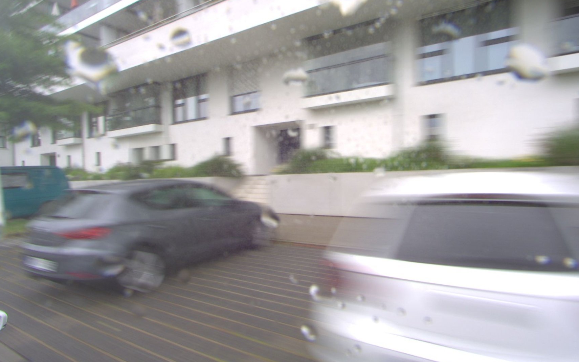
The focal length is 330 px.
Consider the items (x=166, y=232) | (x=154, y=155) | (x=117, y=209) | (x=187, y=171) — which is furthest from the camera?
(x=154, y=155)

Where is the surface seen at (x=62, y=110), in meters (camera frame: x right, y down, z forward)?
(-6.30, -1.88, 9.46)

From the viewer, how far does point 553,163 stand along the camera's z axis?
295 inches

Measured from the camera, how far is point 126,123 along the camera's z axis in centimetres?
2044

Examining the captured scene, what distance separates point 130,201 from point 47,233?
95cm

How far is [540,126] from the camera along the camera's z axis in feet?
30.8

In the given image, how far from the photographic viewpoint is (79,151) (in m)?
24.4

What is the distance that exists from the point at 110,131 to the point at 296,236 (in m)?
18.2

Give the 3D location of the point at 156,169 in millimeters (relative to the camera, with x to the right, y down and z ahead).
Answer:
(-6150, -501, 15667)

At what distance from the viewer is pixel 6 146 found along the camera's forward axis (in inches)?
1182

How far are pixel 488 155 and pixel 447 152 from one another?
119cm

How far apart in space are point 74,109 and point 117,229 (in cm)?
936

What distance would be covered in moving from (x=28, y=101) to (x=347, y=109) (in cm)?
996

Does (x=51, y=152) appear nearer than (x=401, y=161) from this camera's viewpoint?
No

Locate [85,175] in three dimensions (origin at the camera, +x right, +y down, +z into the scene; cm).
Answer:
(-1150, -31, 1916)

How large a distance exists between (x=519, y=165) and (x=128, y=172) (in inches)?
616

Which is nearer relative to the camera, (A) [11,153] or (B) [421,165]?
(B) [421,165]

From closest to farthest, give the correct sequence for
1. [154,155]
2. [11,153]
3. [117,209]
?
[117,209]
[154,155]
[11,153]

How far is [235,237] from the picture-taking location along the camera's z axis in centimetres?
590

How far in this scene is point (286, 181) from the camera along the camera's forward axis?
37.1 feet

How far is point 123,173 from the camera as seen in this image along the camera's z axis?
1636 cm

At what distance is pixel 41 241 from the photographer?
4130 millimetres

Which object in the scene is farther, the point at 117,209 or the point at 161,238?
the point at 161,238
